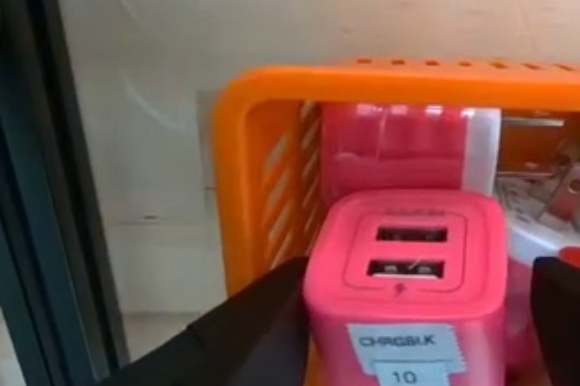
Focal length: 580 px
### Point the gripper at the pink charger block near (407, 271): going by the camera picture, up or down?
up

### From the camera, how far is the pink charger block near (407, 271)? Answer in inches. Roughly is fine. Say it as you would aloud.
four inches

